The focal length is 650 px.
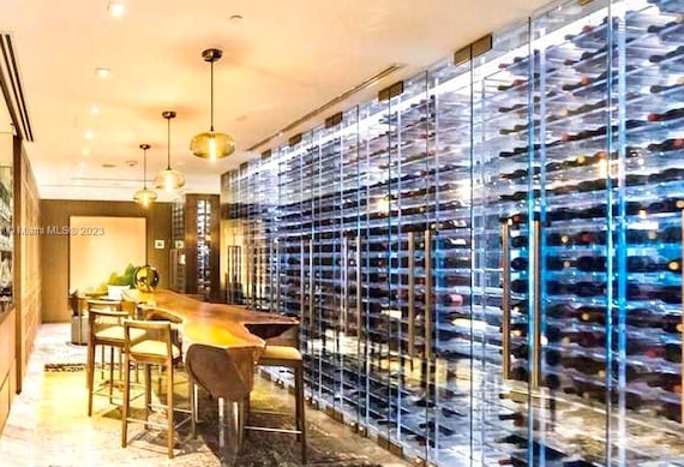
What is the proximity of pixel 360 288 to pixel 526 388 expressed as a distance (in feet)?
6.49

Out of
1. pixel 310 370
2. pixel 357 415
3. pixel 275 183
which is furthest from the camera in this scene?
pixel 275 183

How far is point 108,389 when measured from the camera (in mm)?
6296

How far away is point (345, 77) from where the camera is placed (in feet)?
14.7

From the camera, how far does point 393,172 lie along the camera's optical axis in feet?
15.7

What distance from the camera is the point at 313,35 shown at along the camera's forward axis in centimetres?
362

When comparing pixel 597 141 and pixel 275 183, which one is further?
pixel 275 183

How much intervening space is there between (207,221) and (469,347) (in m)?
7.45

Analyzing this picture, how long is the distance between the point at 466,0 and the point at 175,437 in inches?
140

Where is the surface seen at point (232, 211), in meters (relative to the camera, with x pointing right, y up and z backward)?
(-1.61, 0.32, -9.44)

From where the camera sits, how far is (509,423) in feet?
11.8

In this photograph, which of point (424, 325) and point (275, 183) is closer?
point (424, 325)

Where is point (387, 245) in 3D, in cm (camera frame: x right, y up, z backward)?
(34, -9, -483)

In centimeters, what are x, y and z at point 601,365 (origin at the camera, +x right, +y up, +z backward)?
(116, -59, -291)

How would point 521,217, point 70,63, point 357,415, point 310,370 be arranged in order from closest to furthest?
point 521,217 < point 70,63 < point 357,415 < point 310,370

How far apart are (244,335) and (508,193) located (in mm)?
1649

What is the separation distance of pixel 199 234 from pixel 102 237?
3417mm

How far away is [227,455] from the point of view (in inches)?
168

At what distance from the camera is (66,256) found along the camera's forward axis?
41.6ft

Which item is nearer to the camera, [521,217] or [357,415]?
[521,217]

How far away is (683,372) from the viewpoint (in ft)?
8.04

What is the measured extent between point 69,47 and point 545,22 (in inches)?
106

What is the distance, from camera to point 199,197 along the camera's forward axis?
10.8 meters
